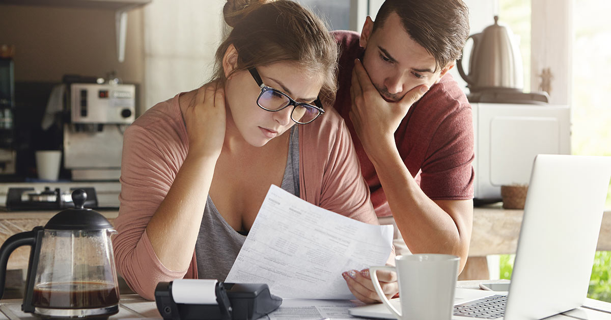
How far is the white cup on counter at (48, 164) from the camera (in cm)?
327.0
